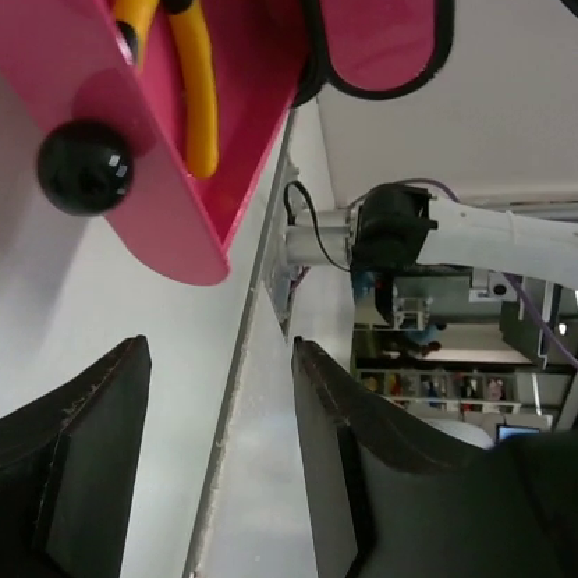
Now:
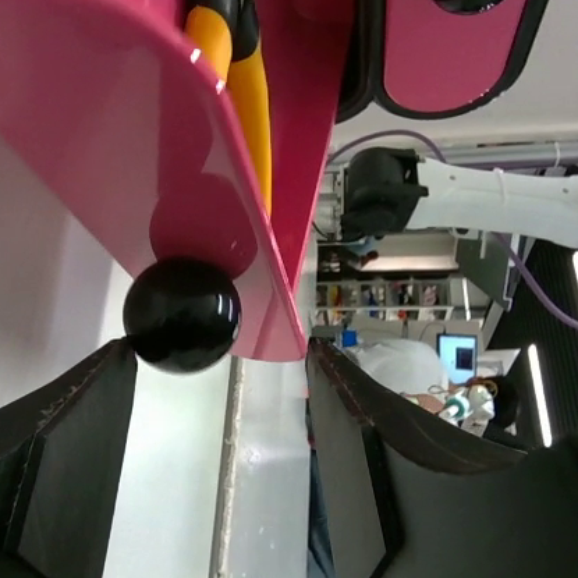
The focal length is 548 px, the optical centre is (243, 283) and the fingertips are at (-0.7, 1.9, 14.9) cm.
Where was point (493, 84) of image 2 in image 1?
[430, 58]
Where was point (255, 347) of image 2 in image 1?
[175, 259]
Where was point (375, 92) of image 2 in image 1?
[326, 73]
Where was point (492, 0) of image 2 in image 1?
out of view
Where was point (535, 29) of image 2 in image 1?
out of view
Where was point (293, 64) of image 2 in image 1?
[259, 54]
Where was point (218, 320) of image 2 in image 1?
[108, 170]
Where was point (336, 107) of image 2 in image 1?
[295, 89]
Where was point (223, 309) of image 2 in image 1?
[115, 165]
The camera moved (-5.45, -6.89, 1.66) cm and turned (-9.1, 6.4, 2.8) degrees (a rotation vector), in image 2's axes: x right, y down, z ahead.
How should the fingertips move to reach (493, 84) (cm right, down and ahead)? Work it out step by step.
In image 1: (430, 58)
Lens distortion: small
Corrected for the turn = (430, 58) rotated by (9.1, -6.4, -2.8) degrees = (363, -51)
Disparity in y = -51 − 84 = -135 px
Pixels from centre = -51 − 283 = -334 px
Depth = (focal length × move down − pixels from centre × move ahead) / disparity = (548 × (-6.89) − (-334) × 1.66) / (-135) = (-3775.72 − (-554.44)) / (-135) = -3221.28 / (-135) = 23.9 cm
Right of the camera ≈ 11.0 cm
Down from the camera ≈ -8.8 cm
Offset = (right, down, depth) − fingertips = (11.0, -8.8, 23.9) − (-0.7, 1.9, 14.9) = (11.7, -10.7, 9.0) cm
If I closed now, would that point be between the fingertips? no
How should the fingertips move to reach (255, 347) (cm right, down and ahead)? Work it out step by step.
In image 1: (175, 259)
Lens distortion: small
Corrected for the turn = (175, 259) rotated by (9.1, -6.4, -2.8) degrees = (106, 174)
Disparity in y = 174 − 347 = -173 px
Pixels from centre = 174 − 283 = -109 px
Depth = (focal length × move down − pixels from centre × move ahead) / disparity = (548 × (-6.89) − (-109) × 1.66) / (-173) = (-3775.72 − (-180.94)) / (-173) = -3594.78 / (-173) = 20.8 cm
Right of the camera = (x − centre x) × depth / focal length = (255 − 243) × 20.8 / 548 = 0.5 cm
Down from the camera = (y − centre y) × depth / focal length = (347 − 283) × 20.8 / 548 = 2.4 cm
Offset = (right, down, depth) − fingertips = (0.5, 2.4, 20.8) − (-0.7, 1.9, 14.9) = (1.2, 0.5, 5.9) cm
If I closed now, would that point be between the fingertips? no
